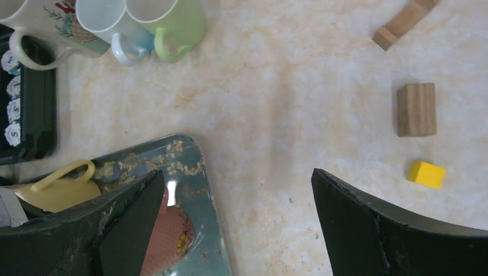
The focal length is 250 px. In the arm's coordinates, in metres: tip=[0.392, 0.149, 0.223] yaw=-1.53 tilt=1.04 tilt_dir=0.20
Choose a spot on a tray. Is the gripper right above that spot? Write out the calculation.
Tray: pixel (170, 154)
Where the gripper would land: (278, 176)
Gap right in the image ≈ -0.166 m
Gap up in the image ≈ 0.033 m
Image right, in the arm's axes = (cos(yaw), sin(yaw)) = (cos(-1.53), sin(-1.53)) = (0.041, -0.999)
Image up, in the arm's axes = (-sin(yaw), cos(yaw)) = (0.999, 0.041)
Move = gap right × image right + gap up × image up = -0.166 × (0.041, -0.999) + 0.033 × (0.999, 0.041) = (0.026, 0.167) m
New position = tip + move = (0.392, 0.149) + (0.026, 0.167) = (0.418, 0.316) m
Distance to move = √(0.026² + 0.167²) = 0.169 m
Lined up (within 0.02 m)? 0.169 ≥ 0.02, so no
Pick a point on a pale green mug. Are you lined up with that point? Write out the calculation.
Pale green mug: pixel (171, 18)
Where the gripper would land: (278, 176)
Gap right in the image ≈ -0.114 m
Gap up in the image ≈ 0.191 m
Image right, in the arm's axes = (cos(yaw), sin(yaw)) = (cos(-1.53), sin(-1.53)) = (0.041, -0.999)
Image up, in the arm's axes = (-sin(yaw), cos(yaw)) = (0.999, 0.041)
Move = gap right × image right + gap up × image up = -0.114 × (0.041, -0.999) + 0.191 × (0.999, 0.041) = (0.186, 0.122) m
New position = tip + move = (0.392, 0.149) + (0.186, 0.122) = (0.578, 0.271) m
Distance to move = √(0.186² + 0.122²) = 0.222 m
Lined up (within 0.02 m)? 0.222 ≥ 0.02, so no
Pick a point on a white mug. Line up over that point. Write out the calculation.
White mug: pixel (104, 18)
Where the gripper would land: (278, 176)
Gap right in the image ≈ -0.250 m
Gap up in the image ≈ 0.238 m
Image right, in the arm's axes = (cos(yaw), sin(yaw)) = (cos(-1.53), sin(-1.53)) = (0.041, -0.999)
Image up, in the arm's axes = (-sin(yaw), cos(yaw)) = (0.999, 0.041)
Move = gap right × image right + gap up × image up = -0.250 × (0.041, -0.999) + 0.238 × (0.999, 0.041) = (0.228, 0.260) m
New position = tip + move = (0.392, 0.149) + (0.228, 0.260) = (0.620, 0.409) m
Distance to move = √(0.228² + 0.260²) = 0.346 m
Lined up to begin with (within 0.02 m)? 0.346 ≥ 0.02, so no
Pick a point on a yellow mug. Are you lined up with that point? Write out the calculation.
Yellow mug: pixel (54, 194)
Where the gripper would land: (278, 176)
Gap right in the image ≈ -0.300 m
Gap up in the image ≈ -0.025 m
Image right, in the arm's axes = (cos(yaw), sin(yaw)) = (cos(-1.53), sin(-1.53)) = (0.041, -0.999)
Image up, in the arm's axes = (-sin(yaw), cos(yaw)) = (0.999, 0.041)
Move = gap right × image right + gap up × image up = -0.300 × (0.041, -0.999) + (-0.025) × (0.999, 0.041) = (-0.037, 0.299) m
New position = tip + move = (0.392, 0.149) + (-0.037, 0.299) = (0.355, 0.448) m
Distance to move = √((-0.037)² + 0.299²) = 0.301 m
Lined up (within 0.02 m)? 0.301 ≥ 0.02, so no
